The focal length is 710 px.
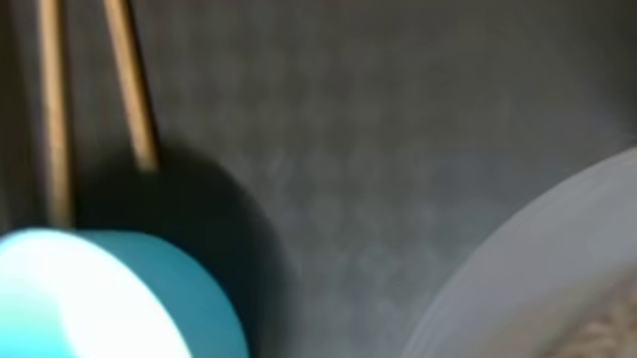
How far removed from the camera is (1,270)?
0.874 feet

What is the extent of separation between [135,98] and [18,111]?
2.69 inches

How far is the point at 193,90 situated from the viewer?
0.877 feet

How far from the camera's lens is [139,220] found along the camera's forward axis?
0.951ft

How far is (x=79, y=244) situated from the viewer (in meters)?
0.246

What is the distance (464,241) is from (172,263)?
0.347 feet

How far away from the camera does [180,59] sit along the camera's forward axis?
10.55 inches

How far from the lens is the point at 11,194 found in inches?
12.69

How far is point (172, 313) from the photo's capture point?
9.08 inches

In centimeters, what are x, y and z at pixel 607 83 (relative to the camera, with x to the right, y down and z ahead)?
(8.3, -2.7, 20.0)

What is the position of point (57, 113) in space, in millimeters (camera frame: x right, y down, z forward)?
(-105, -25, 296)

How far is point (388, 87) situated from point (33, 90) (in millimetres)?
160

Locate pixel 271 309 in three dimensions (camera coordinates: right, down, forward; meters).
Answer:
(-0.017, 0.050, 0.266)

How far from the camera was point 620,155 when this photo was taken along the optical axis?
189 mm

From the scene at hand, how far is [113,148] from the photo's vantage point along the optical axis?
289mm

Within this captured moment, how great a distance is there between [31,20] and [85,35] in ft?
0.096
